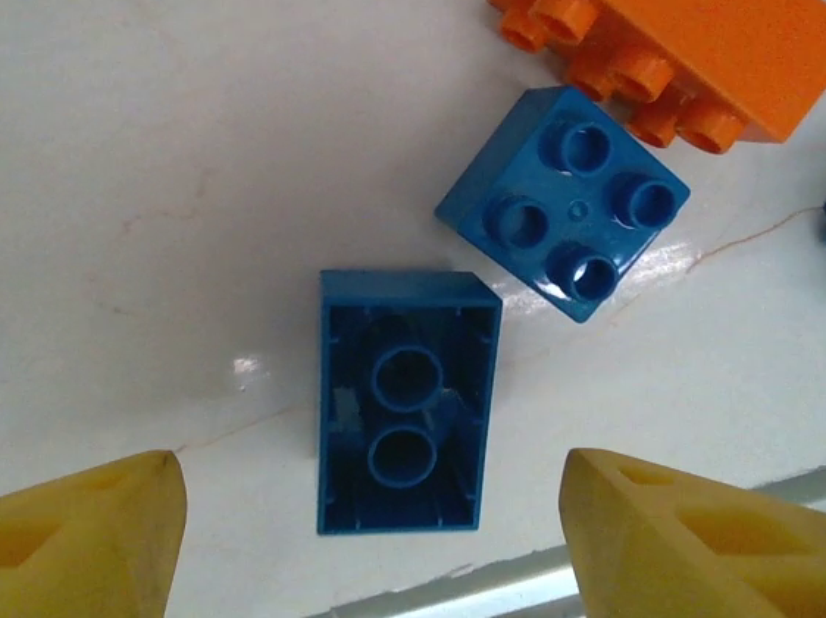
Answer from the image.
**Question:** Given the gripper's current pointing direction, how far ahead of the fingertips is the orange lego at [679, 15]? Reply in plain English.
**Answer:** The orange lego at [679, 15] is 2.3 centimetres ahead.

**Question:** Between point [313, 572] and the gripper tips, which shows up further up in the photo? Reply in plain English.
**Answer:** In the photo, the gripper tips appear further up.

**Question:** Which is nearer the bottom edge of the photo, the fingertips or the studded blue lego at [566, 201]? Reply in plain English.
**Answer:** The fingertips are closer to the bottom edge than the studded blue lego at [566, 201].

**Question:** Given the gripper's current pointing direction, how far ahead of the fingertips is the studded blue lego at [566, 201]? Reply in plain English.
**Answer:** The studded blue lego at [566, 201] is 2.8 centimetres ahead.

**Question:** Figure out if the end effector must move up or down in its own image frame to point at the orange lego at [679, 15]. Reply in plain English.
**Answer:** Shift up.

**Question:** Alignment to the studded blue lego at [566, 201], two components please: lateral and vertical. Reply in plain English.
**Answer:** Approximately 3.4 centimetres to the right and 3.8 centimetres up.

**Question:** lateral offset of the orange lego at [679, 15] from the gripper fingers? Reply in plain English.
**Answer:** Close to 4.5 centimetres to the right.

